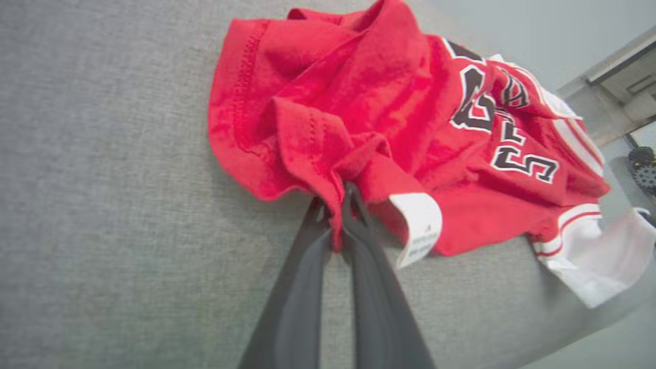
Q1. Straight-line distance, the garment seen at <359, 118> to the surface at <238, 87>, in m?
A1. about 0.061 meters

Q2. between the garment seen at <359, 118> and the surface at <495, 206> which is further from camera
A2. the surface at <495, 206>

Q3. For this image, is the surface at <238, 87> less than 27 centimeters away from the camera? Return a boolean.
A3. true

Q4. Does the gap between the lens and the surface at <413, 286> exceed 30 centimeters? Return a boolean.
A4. false

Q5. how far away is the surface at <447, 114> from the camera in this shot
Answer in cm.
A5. about 14.8 centimeters

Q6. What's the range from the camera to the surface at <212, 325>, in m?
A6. about 0.095 meters

